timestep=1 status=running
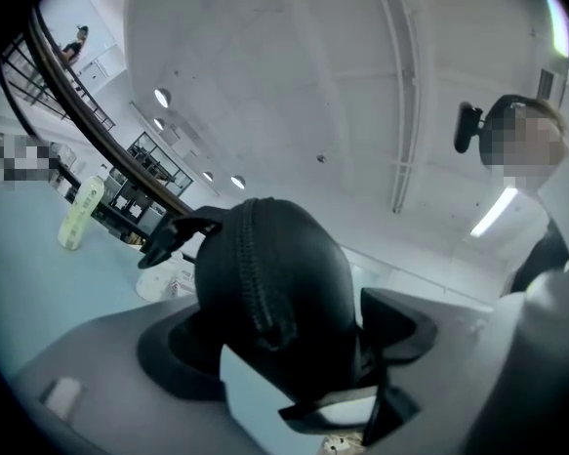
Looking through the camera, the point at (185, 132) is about 4.73 m away.
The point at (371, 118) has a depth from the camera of 1.84 m.
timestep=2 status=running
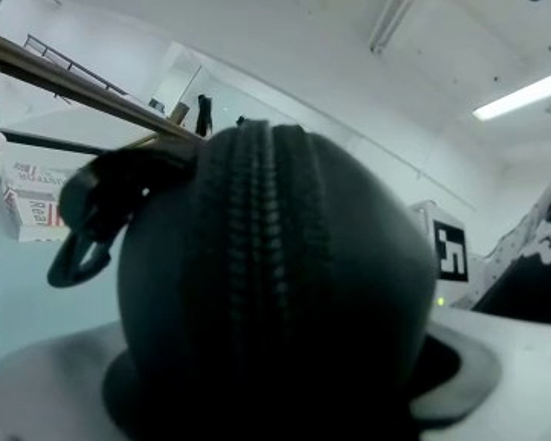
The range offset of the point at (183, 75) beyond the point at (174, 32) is 1.51 m.
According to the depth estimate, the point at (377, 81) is 2.88 m from the camera.
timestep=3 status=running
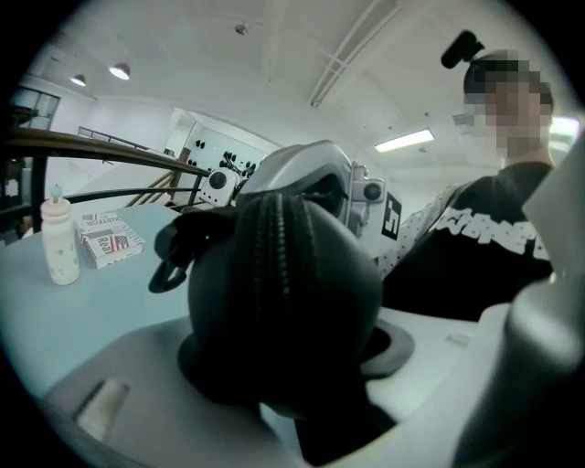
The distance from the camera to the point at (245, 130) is 2.61 m.
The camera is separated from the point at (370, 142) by 2.98 m.
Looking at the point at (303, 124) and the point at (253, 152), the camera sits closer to the point at (303, 124).
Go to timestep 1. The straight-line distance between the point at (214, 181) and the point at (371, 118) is 7.26 m.
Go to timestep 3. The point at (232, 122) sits 2.47 m from the camera.
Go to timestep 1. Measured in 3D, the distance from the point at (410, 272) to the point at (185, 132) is 8.55 m.
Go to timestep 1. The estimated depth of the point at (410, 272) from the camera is 2.38 m.
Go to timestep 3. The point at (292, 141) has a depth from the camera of 2.88 m.
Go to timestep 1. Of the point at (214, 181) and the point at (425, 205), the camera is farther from the point at (214, 181).
